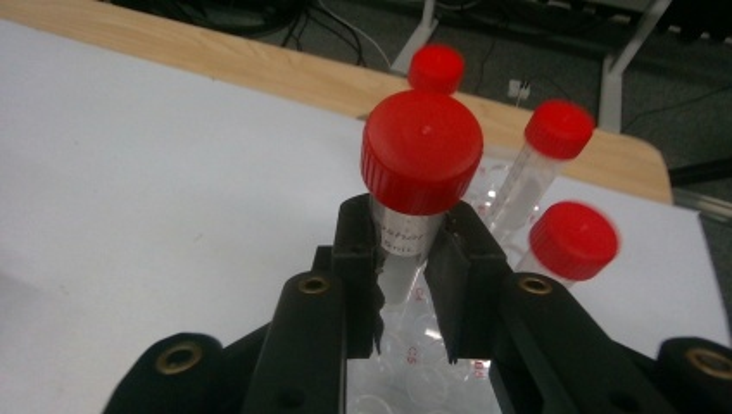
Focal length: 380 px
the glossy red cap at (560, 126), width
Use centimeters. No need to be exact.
2 cm

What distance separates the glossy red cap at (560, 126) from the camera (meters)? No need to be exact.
0.13 m

